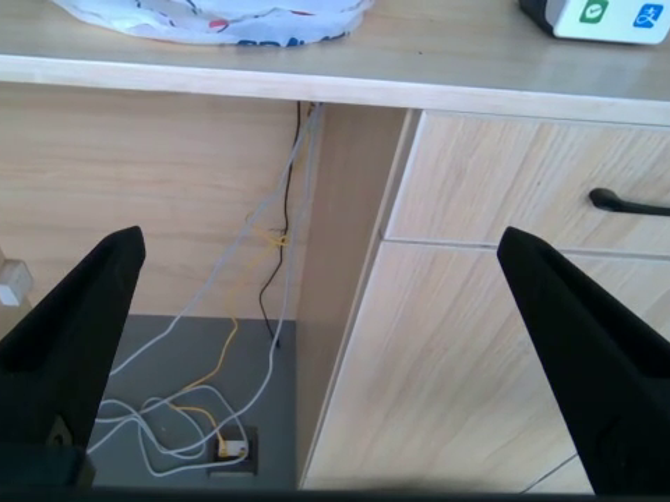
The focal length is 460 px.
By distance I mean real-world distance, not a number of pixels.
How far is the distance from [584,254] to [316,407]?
461mm

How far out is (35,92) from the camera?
799 millimetres

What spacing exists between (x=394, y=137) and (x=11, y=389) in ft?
1.148

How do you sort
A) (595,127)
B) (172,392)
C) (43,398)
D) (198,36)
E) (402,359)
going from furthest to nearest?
(172,392), (402,359), (595,127), (198,36), (43,398)

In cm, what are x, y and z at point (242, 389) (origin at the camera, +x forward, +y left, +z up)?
(113.9, 23.1, -34.6)

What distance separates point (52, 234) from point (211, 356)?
0.485 m

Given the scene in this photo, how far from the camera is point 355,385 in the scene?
61.9 cm

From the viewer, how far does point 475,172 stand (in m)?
0.383

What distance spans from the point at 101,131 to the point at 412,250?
2.312 ft

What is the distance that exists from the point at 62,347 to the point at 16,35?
335 millimetres

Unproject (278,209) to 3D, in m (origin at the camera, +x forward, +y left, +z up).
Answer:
(1.014, 0.124, 0.088)

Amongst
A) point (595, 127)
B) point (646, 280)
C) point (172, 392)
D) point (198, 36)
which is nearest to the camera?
point (198, 36)

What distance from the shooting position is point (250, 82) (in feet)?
1.022

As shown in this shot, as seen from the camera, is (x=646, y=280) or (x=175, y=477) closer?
(x=646, y=280)

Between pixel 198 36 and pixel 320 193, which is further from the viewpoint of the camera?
pixel 320 193

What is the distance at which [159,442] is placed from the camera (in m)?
1.035

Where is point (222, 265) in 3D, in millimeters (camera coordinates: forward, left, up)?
(1131, 277, -37)

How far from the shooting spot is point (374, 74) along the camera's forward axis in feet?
1.080

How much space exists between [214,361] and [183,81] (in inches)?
38.59

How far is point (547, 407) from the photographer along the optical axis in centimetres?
69.1

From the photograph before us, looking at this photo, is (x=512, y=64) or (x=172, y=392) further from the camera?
(x=172, y=392)

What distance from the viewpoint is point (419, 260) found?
1.484 feet

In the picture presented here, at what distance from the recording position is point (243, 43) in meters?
0.334
